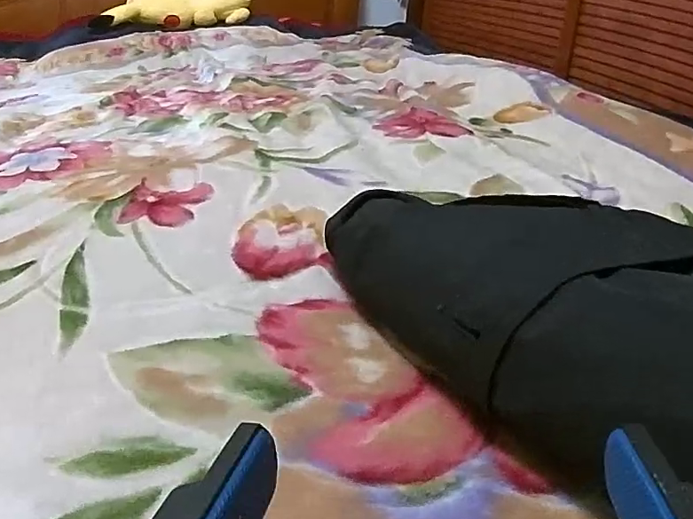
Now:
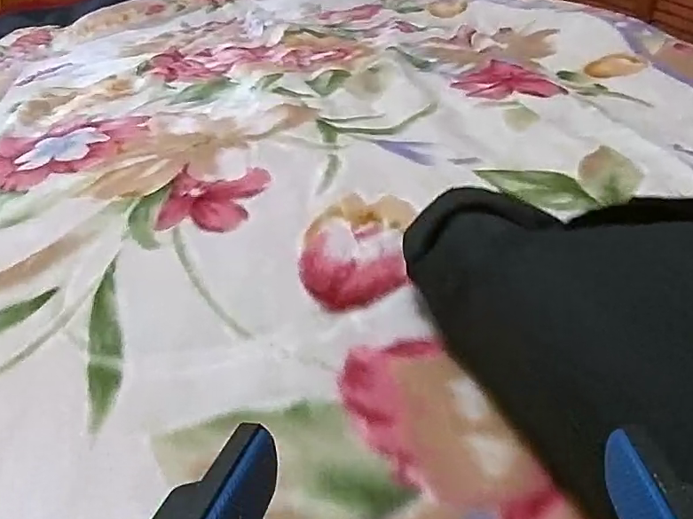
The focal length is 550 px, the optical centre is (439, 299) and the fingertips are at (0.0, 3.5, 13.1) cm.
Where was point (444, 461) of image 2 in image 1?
[331, 373]
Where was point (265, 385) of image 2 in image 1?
[200, 323]
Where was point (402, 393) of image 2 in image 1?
[305, 331]
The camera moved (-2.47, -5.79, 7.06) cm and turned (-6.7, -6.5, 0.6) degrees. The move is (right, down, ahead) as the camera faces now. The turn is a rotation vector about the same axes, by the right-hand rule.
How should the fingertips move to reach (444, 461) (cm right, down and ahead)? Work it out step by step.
Match in image 1: (331, 373)
Lens distortion: small
With the camera's turn undone = (331, 373) rotated by (6.7, 6.5, -0.6) degrees = (396, 308)
Parallax in y = 308 - 461 = -153 px
Pixels from centre = 308 - 299 = 9 px
Depth = (focal length × move down - pixels from centre × move ahead) / parallax = (550 × (-5.79) - 9 × 7.06) / (-153) = (-3184.5 - 63.54) / (-153) = -3248.04 / (-153) = 21.2 cm
Right of the camera ≈ 0.2 cm
Down from the camera ≈ 6.4 cm
From the fingertips = (right, down, depth) - fingertips = (0.2, 6.4, 21.2) - (0.0, 3.5, 13.1) = (0.2, 2.9, 8.1) cm
If I closed now, would that point be between the fingertips? no
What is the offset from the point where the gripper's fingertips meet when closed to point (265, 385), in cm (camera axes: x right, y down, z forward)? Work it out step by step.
Match in image 1: (200, 323)
Lens distortion: noticeable, but triangulation still works here
With the camera's turn undone = (200, 323) rotated by (6.7, 6.5, -0.6) degrees = (271, 261)
Parallax in y = 261 - 385 = -124 px
Pixels from centre = 261 - 299 = -38 px
Depth = (focal length × move down - pixels from centre × move ahead) / parallax = (550 × (-5.79) - (-38) × 7.06) / (-124) = (-3184.5 - (-268.28)) / (-124) = -2916.22 / (-124) = 23.5 cm
Right of the camera ≈ -7.7 cm
Down from the camera ≈ 3.8 cm
From the fingertips = (right, down, depth) - fingertips = (-7.7, 3.8, 23.5) - (0.0, 3.5, 13.1) = (-7.7, 0.3, 10.4) cm
If I closed now, would that point be between the fingertips? no
